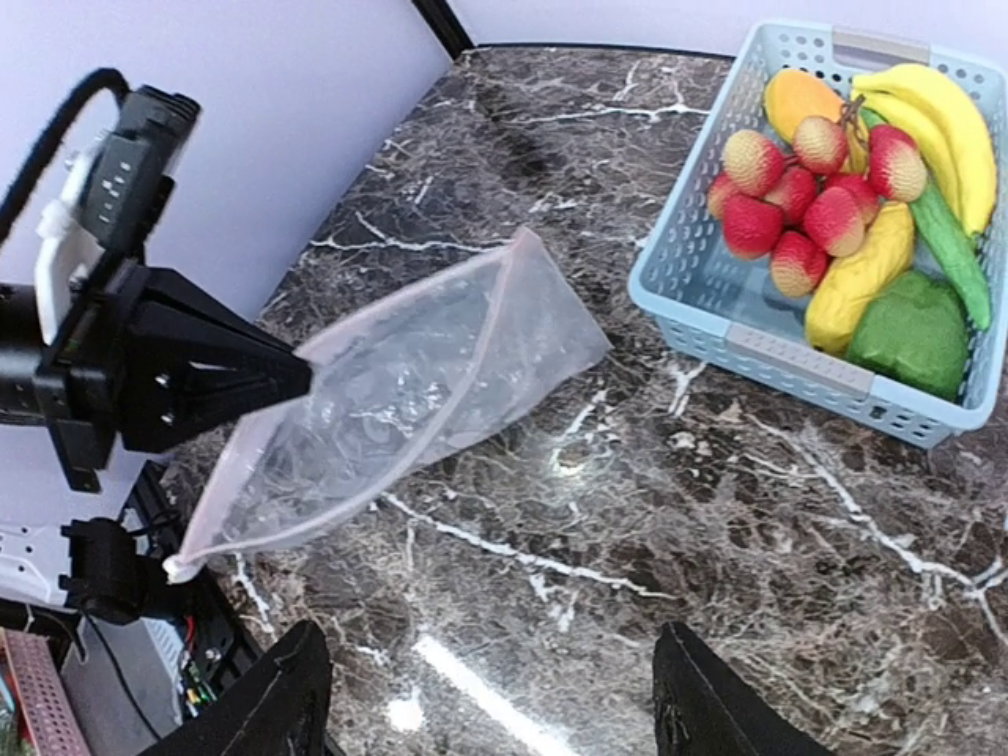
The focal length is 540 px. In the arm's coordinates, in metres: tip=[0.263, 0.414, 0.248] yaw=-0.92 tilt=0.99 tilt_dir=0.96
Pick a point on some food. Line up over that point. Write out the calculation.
Food: at (856, 279)
Where the gripper would land: (661, 632)
Offset right in the picture ≈ 0.150 m
Offset up in the picture ≈ 0.175 m
Picture right, in the arm's axes = (cos(yaw), sin(yaw)) = (cos(-0.92), sin(-0.92)) = (0.606, -0.796)
Picture up, in the arm's axes = (-sin(yaw), cos(yaw)) = (0.796, 0.606)
Move = offset right · picture right + offset up · picture up = 0.150 · (0.606, -0.796) + 0.175 · (0.796, 0.606) = (0.230, -0.013) m
Goal = tip + move = (0.263, 0.414) + (0.230, -0.013) = (0.493, 0.401) m
Distance to move = √(0.230² + (-0.013)²) = 0.230 m
Lined up before the move (within 0.02 m)? 0.230 ≥ 0.02, so no
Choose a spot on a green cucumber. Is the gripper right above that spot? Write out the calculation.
Green cucumber: at (936, 221)
Where the gripper would land: (661, 632)
Offset right in the picture ≈ 0.218 m
Offset up in the picture ≈ 0.199 m
Picture right, in the arm's axes = (cos(yaw), sin(yaw)) = (cos(-0.92), sin(-0.92)) = (0.606, -0.796)
Picture up, in the arm's axes = (-sin(yaw), cos(yaw)) = (0.796, 0.606)
Move = offset right · picture right + offset up · picture up = 0.218 · (0.606, -0.796) + 0.199 · (0.796, 0.606) = (0.291, -0.053) m
Goal = tip + move = (0.263, 0.414) + (0.291, -0.053) = (0.554, 0.361) m
Distance to move = √(0.291² + (-0.053)²) = 0.296 m
Lined up (within 0.02 m)? 0.296 ≥ 0.02, so no
